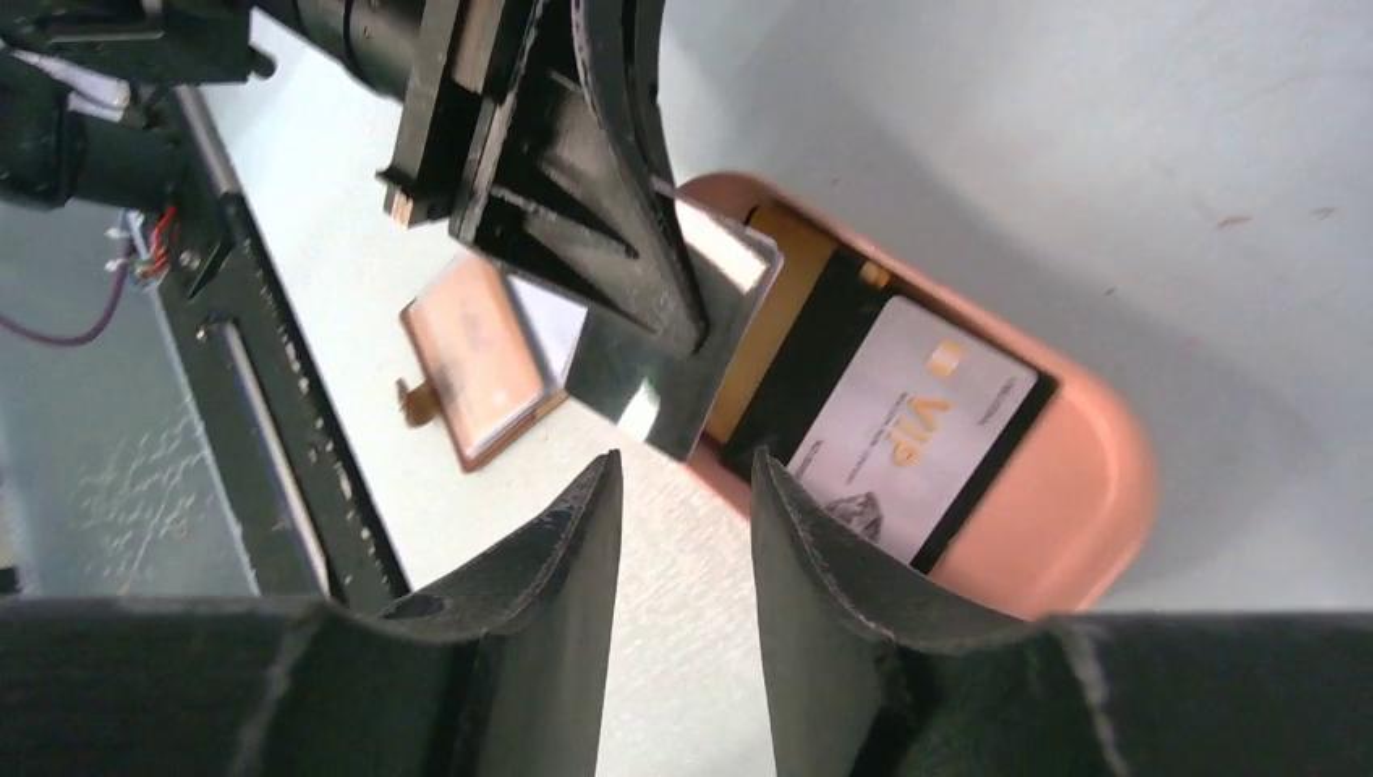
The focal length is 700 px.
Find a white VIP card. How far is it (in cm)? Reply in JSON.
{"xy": [931, 389], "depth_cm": 23.7}
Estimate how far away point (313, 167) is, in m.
0.451
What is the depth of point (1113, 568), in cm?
20.4
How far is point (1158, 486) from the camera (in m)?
0.214
